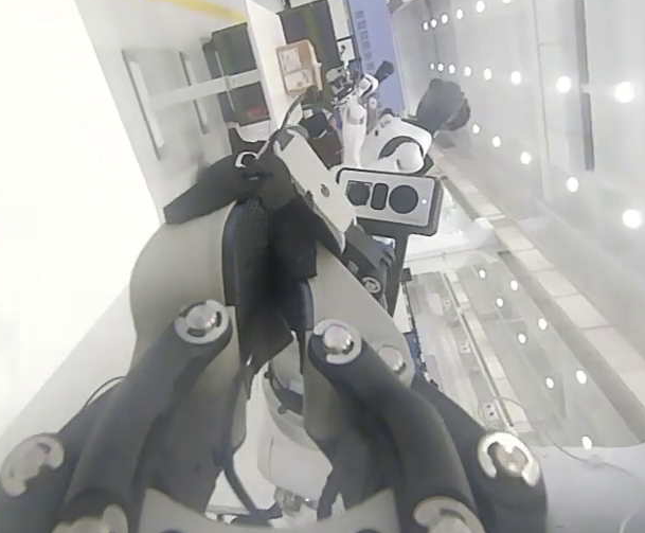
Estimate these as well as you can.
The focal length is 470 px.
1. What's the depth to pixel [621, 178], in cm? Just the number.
518.9
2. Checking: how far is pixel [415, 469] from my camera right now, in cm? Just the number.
7.5
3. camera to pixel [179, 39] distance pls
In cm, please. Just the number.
253.5
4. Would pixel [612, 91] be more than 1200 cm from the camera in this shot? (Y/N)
N.
